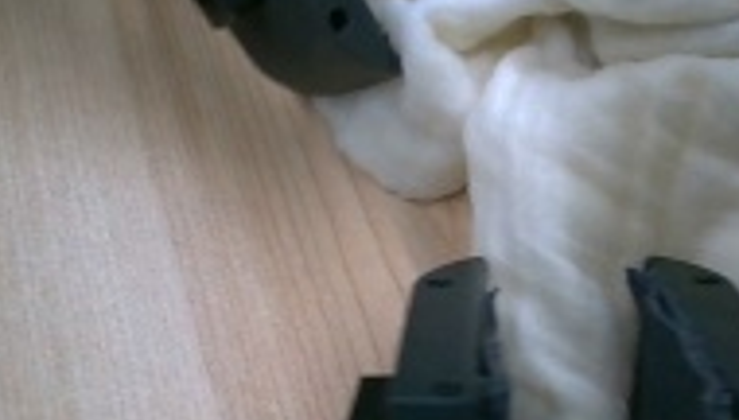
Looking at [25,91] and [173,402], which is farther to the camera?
[25,91]

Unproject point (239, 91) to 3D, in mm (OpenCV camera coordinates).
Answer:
(-20, -19, 143)

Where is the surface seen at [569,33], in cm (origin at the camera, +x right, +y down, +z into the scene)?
(2.4, -2.1, 9.9)

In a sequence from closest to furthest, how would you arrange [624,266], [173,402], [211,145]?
[624,266] → [173,402] → [211,145]

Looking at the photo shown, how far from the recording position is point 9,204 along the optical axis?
138mm

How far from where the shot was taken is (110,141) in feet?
0.463

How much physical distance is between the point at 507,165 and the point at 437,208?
0.102 ft

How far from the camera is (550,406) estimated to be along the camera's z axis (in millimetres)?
85

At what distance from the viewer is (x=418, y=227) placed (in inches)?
4.92

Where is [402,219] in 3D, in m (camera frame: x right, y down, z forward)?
(0.005, 0.002, 0.126)

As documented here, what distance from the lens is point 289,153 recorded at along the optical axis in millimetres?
135

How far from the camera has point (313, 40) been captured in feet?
0.387

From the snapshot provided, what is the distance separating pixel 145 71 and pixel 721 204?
0.321ft

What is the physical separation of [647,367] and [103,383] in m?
0.075

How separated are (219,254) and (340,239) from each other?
0.058 feet

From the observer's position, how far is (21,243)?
134mm

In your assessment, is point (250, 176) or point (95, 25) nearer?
point (250, 176)

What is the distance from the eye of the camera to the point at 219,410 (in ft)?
0.378

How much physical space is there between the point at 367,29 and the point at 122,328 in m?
0.054

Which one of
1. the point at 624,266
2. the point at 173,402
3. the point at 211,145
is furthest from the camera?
the point at 211,145

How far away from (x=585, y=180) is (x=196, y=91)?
7.5 centimetres

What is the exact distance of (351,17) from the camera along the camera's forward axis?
0.118 metres

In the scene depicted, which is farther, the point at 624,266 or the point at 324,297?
the point at 324,297
